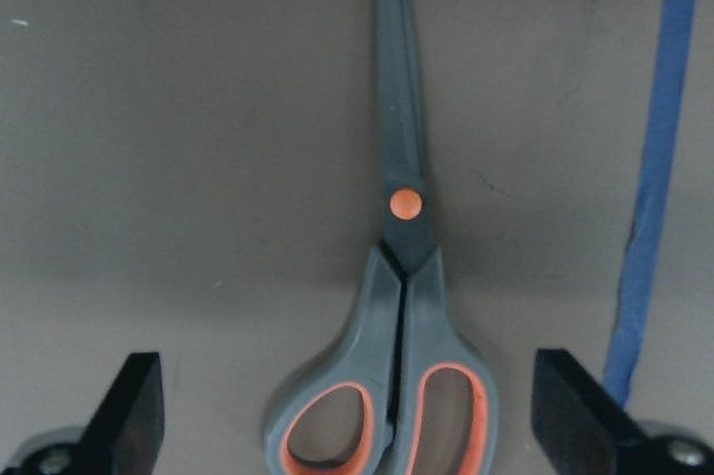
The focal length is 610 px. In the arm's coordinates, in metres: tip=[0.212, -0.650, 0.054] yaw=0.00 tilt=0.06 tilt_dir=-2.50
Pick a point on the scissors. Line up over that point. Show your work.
Scissors: pixel (399, 342)
Going straight down, the gripper lands at: (340, 349)
Offset right in the image ≈ 0.020 m
Offset up in the image ≈ 0.000 m
Image right, in the arm's axes = (cos(yaw), sin(yaw)) = (cos(0.00), sin(0.00)) = (1.000, 0.000)
Image up, in the arm's axes = (-sin(yaw), cos(yaw)) = (0.000, 1.000)
Move = offset right × image right + offset up × image up = 0.020 × (1.000, 0.000) + 0.000 × (0.000, 1.000) = (0.020, 0.000) m
Goal = tip + move = (0.212, -0.650) + (0.020, 0.000) = (0.232, -0.650) m
Length of the move = √(0.020² + 0.000²) = 0.02000 m
Lined up before the move (within 0.02 m)? 0.02000 ≥ 0.02, so no
